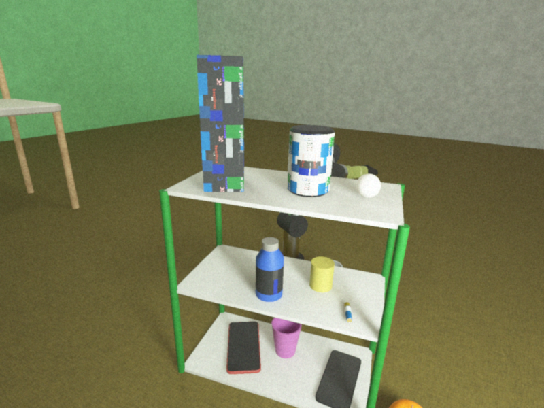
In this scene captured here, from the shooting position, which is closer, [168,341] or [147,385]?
[147,385]

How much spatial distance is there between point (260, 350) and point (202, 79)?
1.966ft

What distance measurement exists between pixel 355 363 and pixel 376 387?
0.17 meters

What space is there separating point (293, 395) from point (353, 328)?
0.739 feet

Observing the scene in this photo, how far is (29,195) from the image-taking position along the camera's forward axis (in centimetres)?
168.7

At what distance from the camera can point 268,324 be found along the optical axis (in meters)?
0.86

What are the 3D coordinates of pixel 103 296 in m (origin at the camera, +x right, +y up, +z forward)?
(-0.481, -0.263, 0.963)

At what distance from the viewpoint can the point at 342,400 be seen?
657mm

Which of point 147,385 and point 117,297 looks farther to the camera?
point 117,297

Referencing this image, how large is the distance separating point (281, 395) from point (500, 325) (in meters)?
0.63

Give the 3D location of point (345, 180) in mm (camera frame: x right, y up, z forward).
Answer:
(143, 46, 659)

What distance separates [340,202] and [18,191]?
6.081 ft

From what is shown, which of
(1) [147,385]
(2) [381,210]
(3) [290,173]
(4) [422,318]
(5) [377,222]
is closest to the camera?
(5) [377,222]

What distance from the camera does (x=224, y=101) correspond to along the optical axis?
0.53 meters

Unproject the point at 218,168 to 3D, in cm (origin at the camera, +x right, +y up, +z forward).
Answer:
(-8.9, 5.9, 56.4)

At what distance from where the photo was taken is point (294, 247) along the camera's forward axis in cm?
108.5

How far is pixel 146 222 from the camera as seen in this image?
143.1 centimetres

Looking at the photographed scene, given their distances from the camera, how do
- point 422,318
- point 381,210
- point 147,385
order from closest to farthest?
point 381,210, point 147,385, point 422,318

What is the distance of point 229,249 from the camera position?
0.80 m

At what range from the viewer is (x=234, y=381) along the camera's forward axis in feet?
2.31

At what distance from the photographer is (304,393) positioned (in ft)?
2.23

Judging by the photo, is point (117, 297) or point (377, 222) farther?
point (117, 297)

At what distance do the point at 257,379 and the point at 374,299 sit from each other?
0.30m
